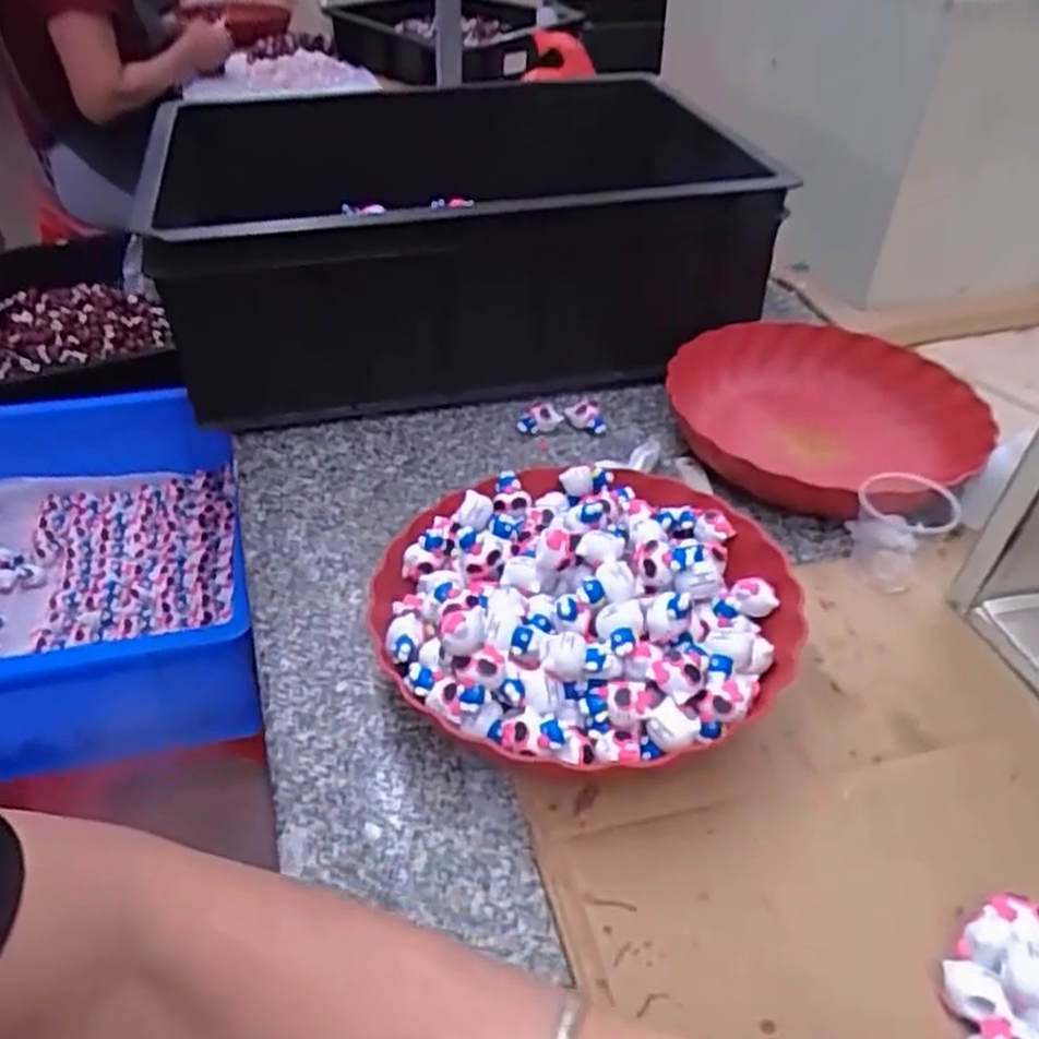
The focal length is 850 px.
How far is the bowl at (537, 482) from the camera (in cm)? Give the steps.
Opposite edges: (365, 617), (806, 617)
Real size ≈ 26.1 cm
Size in the image = 806 - 365 = 441 px
Distance = focal length * real size / size in the image = 850 * 26.1 / 441 = 50.3 cm
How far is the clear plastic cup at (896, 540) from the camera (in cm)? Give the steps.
Opposite edges: (898, 472), (898, 593)
Real size ≈ 8.0 cm
Size in the image = 593 - 472 = 121 px
Distance = focal length * real size / size in the image = 850 * 8.0 / 121 = 56.2 cm
